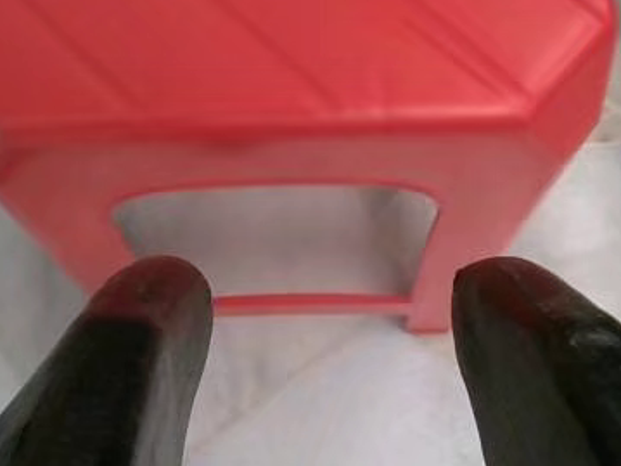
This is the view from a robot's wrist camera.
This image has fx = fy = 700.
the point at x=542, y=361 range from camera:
3in.
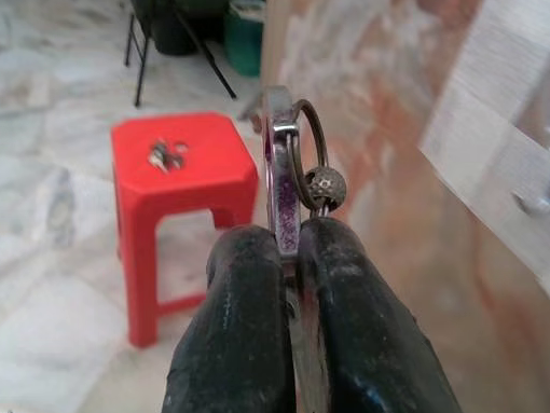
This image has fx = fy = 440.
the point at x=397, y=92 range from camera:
8in.
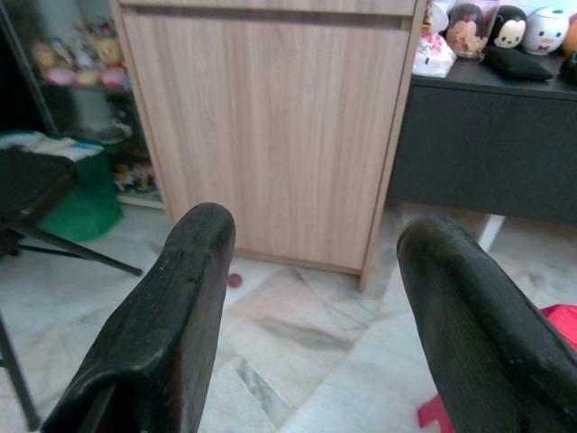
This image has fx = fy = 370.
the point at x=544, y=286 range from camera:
43in.
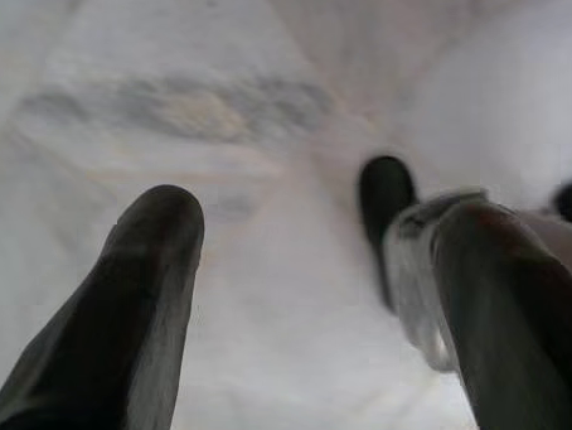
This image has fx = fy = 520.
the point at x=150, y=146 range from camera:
24in.
